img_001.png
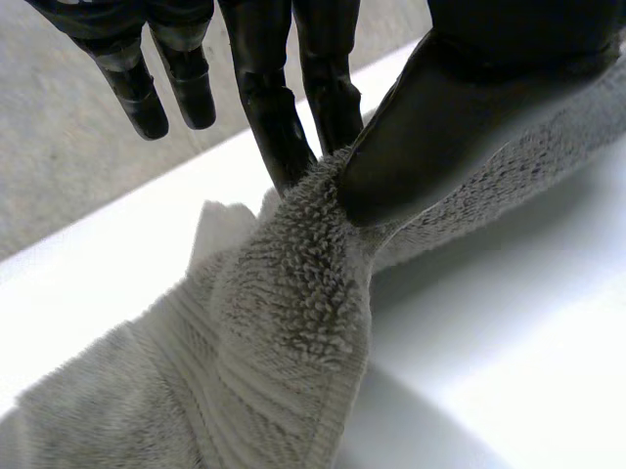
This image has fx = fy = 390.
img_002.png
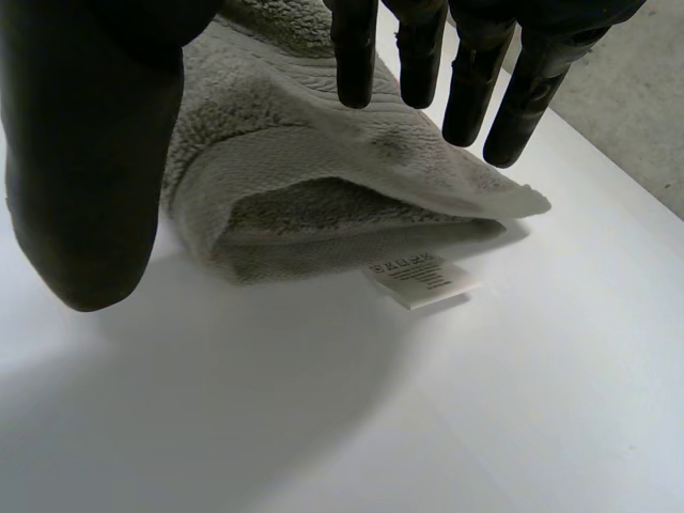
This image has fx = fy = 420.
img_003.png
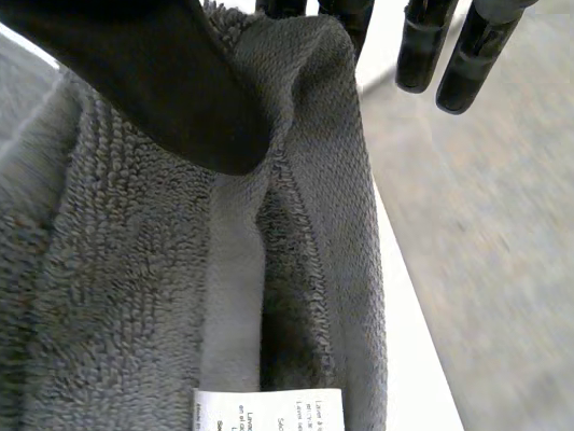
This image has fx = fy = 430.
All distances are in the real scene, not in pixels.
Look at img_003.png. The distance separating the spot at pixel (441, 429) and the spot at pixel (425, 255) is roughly 25.1 centimeters.
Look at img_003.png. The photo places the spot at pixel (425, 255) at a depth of 65.3 centimeters.
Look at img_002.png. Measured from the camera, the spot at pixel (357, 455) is 12.7 centimeters away.
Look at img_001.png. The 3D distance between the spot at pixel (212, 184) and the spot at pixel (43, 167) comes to 28.3 centimeters.
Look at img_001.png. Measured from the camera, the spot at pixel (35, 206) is 58.3 centimeters away.
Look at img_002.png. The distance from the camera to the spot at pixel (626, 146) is 53.4 centimeters.
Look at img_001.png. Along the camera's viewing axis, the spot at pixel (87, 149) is 60.3 centimeters out.
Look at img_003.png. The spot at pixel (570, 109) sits 58.4 centimeters from the camera.
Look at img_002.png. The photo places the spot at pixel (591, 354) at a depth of 20.7 centimeters.
